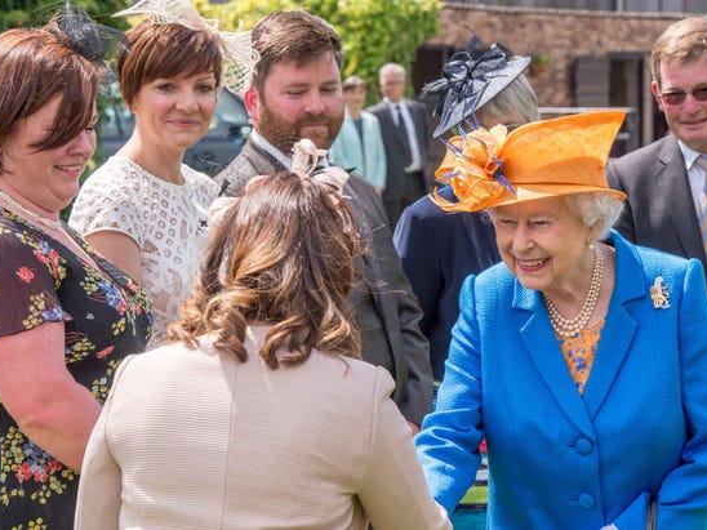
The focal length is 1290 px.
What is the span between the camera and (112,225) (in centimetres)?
355

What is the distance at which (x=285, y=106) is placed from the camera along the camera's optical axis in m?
4.05

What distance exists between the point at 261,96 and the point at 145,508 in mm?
1977

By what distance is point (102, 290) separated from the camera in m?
3.03

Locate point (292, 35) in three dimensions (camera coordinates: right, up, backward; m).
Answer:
(-0.19, 0.73, -4.08)

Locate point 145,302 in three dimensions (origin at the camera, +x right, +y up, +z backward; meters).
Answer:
(-0.53, -0.09, -3.26)

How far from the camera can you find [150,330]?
127 inches

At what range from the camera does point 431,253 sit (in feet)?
14.1

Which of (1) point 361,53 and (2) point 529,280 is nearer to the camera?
(2) point 529,280

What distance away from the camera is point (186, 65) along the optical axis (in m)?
3.90

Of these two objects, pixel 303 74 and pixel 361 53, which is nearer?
pixel 303 74

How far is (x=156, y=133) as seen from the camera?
388 cm

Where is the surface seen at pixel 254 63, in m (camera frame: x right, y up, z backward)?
(-0.31, 0.64, -4.09)

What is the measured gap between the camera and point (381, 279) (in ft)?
12.7

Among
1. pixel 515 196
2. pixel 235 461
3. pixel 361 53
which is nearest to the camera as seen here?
pixel 235 461

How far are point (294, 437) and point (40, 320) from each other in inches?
29.7

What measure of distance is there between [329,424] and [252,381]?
0.54 ft

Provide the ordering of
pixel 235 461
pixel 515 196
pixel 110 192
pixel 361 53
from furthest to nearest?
pixel 361 53
pixel 110 192
pixel 515 196
pixel 235 461

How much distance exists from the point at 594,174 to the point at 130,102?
1.60m

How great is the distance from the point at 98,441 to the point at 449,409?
3.32 feet

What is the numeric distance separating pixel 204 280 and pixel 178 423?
0.99 feet

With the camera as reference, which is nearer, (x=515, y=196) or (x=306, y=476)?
(x=306, y=476)

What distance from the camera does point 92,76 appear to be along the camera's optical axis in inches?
121
